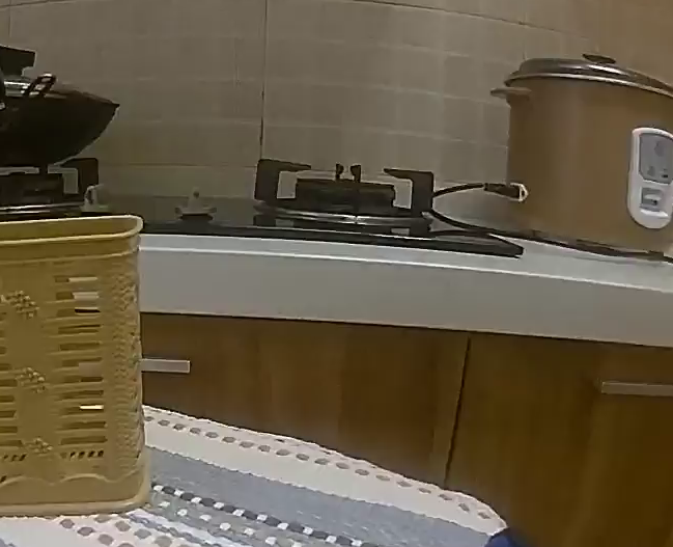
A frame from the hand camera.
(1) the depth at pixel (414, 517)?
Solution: 31.6cm
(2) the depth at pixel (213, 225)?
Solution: 57.2cm
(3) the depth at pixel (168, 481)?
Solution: 33.8cm
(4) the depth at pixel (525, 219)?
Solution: 84.4cm
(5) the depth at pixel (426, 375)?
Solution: 53.2cm
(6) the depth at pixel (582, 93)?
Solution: 75.5cm
